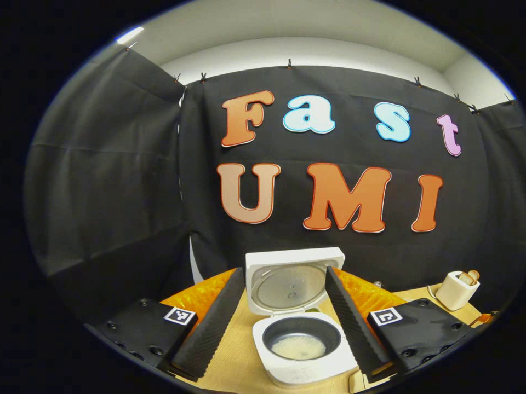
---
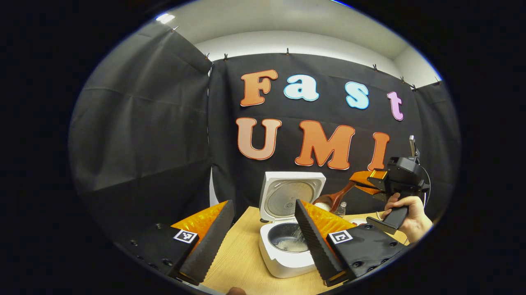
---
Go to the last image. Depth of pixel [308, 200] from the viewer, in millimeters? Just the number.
454
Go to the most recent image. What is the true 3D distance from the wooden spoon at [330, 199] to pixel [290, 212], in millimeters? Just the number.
234
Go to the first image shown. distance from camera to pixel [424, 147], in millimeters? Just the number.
521
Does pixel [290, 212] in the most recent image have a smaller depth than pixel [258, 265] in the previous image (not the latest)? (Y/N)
N.
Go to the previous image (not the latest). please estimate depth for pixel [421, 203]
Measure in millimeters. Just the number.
546
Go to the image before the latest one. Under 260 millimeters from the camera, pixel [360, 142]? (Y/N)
N.
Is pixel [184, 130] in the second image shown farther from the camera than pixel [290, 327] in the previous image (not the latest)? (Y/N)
Y.
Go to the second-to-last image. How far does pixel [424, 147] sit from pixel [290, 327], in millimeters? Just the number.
994
